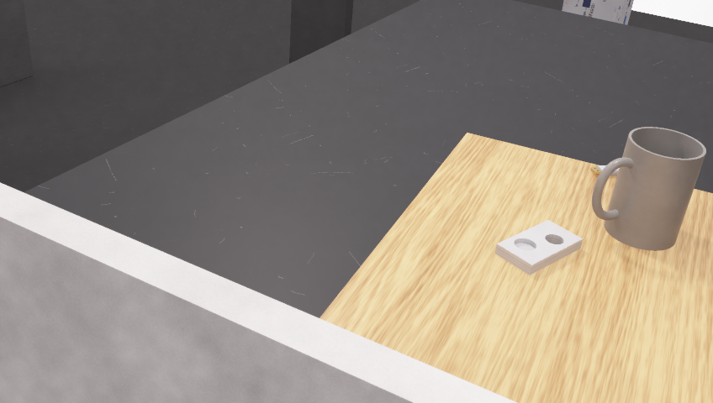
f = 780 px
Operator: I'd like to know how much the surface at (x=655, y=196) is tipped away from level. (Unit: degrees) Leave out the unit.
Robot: 90
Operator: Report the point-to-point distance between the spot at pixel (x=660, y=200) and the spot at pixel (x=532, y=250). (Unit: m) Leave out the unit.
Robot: 0.147
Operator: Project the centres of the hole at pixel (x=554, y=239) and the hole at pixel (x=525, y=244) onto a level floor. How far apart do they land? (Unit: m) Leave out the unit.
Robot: 0.037
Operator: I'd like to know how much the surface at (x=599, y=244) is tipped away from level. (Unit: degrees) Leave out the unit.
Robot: 0
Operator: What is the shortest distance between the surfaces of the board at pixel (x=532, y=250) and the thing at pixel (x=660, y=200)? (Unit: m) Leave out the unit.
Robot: 0.033
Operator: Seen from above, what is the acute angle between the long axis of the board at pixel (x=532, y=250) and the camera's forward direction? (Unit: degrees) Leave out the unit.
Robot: 47
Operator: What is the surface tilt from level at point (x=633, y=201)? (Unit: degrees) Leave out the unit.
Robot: 90
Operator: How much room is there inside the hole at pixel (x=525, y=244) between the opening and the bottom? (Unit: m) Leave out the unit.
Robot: 0.006
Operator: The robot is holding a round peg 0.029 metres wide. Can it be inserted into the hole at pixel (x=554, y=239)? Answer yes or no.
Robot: No.
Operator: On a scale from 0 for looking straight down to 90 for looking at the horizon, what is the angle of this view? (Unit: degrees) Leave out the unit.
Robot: 60
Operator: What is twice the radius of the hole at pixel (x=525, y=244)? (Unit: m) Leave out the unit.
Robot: 0.023
